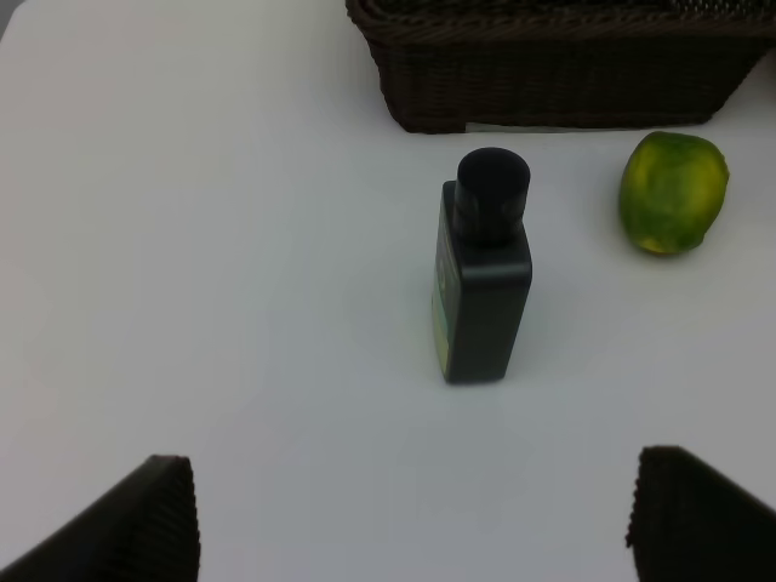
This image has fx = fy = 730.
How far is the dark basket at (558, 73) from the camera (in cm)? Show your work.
True size ≈ 24.4 cm
Edges: (377, 67), (752, 67)
Size in the image = 752 - 377 = 375 px
Depth = focal length * true size / size in the image = 730 * 24.4 / 375 = 47.5 cm
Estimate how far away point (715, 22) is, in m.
0.441
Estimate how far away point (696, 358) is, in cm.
42.5
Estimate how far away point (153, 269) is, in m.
0.456
